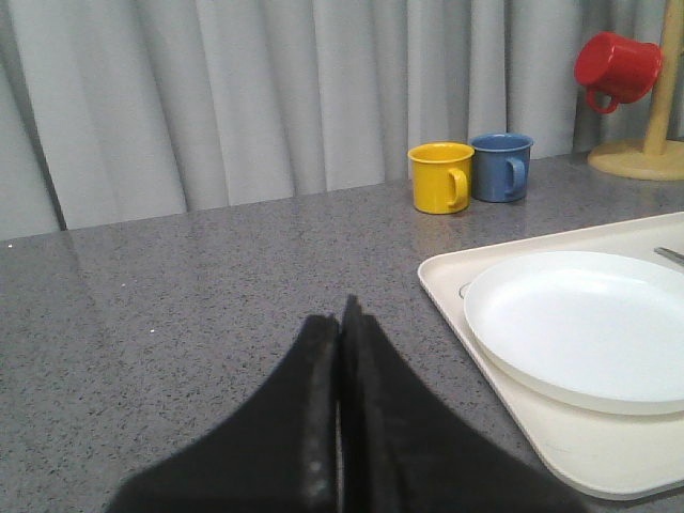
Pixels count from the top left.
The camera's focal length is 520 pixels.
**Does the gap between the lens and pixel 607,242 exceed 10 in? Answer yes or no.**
yes

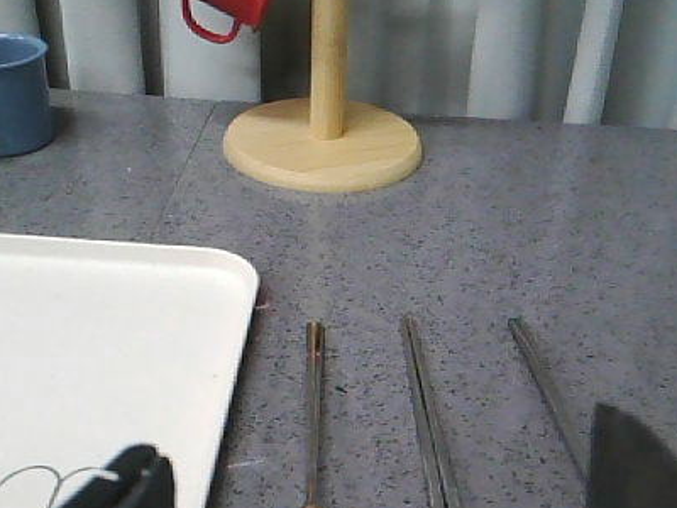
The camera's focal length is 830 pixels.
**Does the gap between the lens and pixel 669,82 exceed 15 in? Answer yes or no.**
yes

